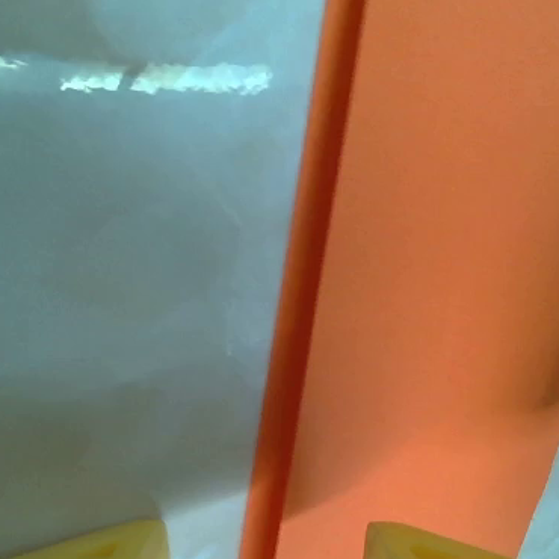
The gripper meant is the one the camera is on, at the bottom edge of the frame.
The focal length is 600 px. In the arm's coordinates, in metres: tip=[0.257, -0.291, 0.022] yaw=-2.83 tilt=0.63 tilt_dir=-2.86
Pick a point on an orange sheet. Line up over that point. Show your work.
Orange sheet: at (520, 91)
Where the gripper would land: (236, 517)
Error right in the image ≈ 0.056 m
Error up in the image ≈ 0.065 m
Image right, in the arm's axes = (cos(yaw), sin(yaw)) = (cos(-2.83), sin(-2.83)) = (-0.952, -0.307)
Image up, in the arm's axes = (-sin(yaw), cos(yaw)) = (0.307, -0.952)
Move = error right · image right + error up · image up = 0.056 · (-0.952, -0.307) + 0.065 · (0.307, -0.952) = (-0.033, -0.079) m
Goal = tip + move = (0.257, -0.291) + (-0.033, -0.079) = (0.224, -0.370) m
Distance to move = √((-0.033)² + (-0.079)²) = 0.086 m
Already lined up (within 0.02 m)? 0.086 ≥ 0.02, so no
